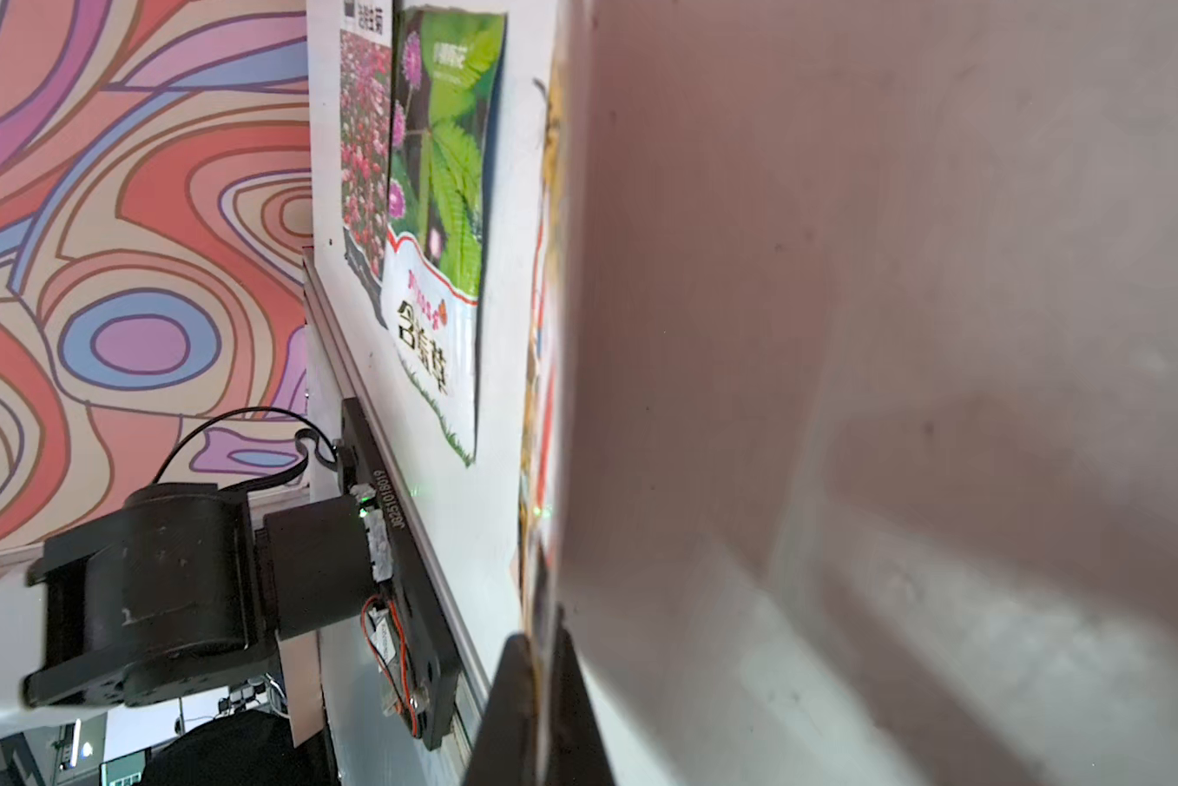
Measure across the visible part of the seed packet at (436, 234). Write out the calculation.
Real size ≈ 14.5 cm
Opposite edges: (425, 397), (452, 10)
Apparent size = √((452 - 425)² + (397 - 10)²) = 388 px
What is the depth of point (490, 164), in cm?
18.2
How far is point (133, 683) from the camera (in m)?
0.253
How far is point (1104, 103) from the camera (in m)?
0.057
